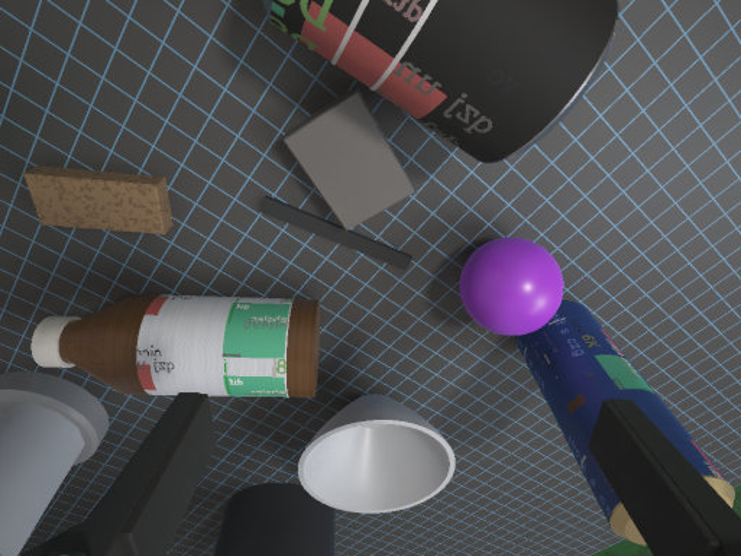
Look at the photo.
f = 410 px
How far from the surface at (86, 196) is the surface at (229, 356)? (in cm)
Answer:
11
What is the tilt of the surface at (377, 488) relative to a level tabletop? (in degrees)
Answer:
60
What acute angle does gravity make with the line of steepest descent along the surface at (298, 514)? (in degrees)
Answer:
1
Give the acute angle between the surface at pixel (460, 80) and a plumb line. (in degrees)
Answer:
64
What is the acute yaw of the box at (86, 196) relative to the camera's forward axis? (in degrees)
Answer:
80
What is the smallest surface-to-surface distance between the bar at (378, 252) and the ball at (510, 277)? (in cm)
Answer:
3
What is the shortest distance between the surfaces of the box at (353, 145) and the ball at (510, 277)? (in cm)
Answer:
5
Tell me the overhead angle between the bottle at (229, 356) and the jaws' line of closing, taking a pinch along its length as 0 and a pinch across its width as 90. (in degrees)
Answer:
3
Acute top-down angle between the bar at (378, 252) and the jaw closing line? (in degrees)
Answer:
25
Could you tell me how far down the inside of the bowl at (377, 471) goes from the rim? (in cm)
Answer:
5
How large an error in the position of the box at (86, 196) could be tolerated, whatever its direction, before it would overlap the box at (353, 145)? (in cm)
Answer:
7
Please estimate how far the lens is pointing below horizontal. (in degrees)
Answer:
57
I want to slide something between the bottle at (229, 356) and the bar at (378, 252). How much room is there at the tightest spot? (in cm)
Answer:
4
